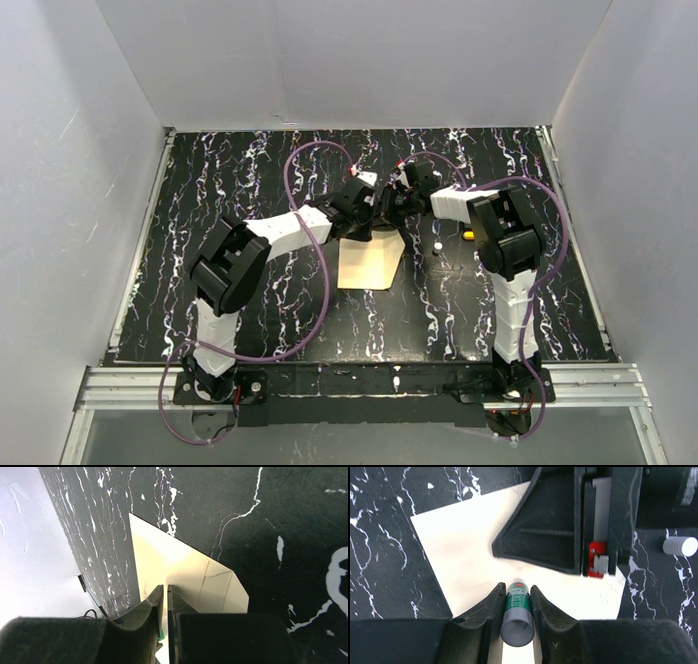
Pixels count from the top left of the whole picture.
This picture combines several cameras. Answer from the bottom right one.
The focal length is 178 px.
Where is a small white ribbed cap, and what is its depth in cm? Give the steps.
Location: (679, 546)
Edge pixels: (680, 556), (680, 536)
Apparent span = 556 - 536 = 20 px
True span ≈ 2.1 cm
Distance = focal length * true span / apparent span = 178 * 2.1 / 20 = 18.7 cm
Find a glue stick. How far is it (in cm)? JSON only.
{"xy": [517, 610], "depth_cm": 10.7}
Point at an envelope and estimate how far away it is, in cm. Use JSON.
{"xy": [465, 557], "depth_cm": 16.1}
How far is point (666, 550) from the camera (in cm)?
19.6
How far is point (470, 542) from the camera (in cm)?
15.9
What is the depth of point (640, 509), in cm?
8.3
